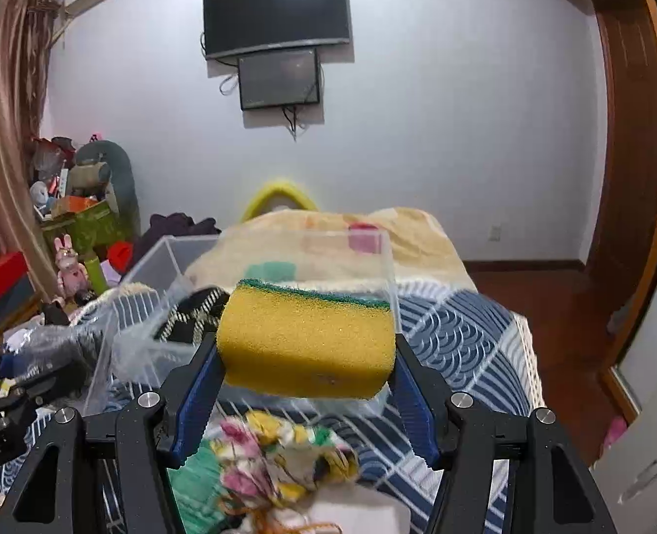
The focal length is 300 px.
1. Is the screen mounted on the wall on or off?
Off
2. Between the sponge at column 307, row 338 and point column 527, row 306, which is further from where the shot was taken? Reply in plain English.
I think point column 527, row 306.
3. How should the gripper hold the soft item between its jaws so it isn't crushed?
Grip it lightly from both ends, with just enough force to stop it slipping.
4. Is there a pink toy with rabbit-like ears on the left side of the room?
Yes, a pink toy with long upright ears stands on the left near the curtain.
